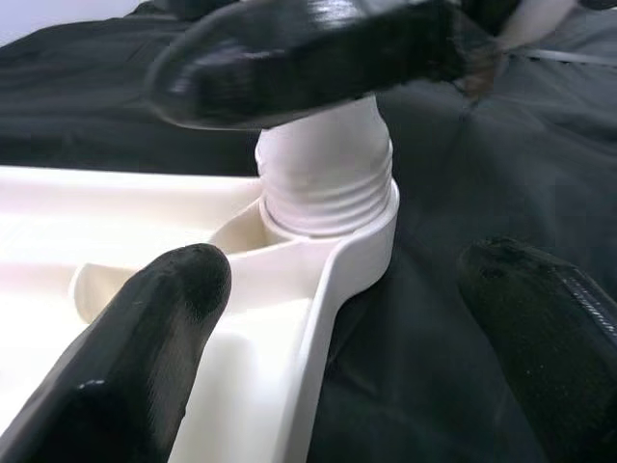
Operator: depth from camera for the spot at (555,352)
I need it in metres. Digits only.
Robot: 0.068
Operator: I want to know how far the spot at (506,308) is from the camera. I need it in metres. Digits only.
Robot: 0.081
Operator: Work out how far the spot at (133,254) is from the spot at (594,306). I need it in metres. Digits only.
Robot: 0.201
